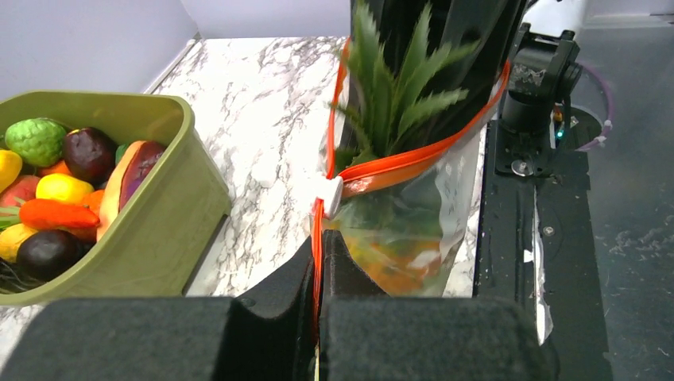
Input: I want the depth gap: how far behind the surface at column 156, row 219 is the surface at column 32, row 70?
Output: about 215 millimeters
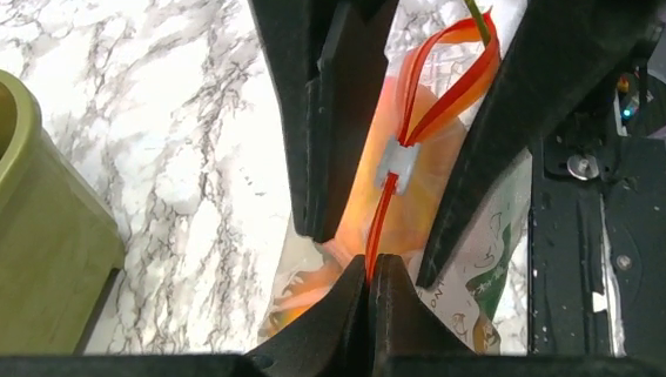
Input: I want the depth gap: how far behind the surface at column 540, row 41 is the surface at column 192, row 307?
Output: about 370 millimeters
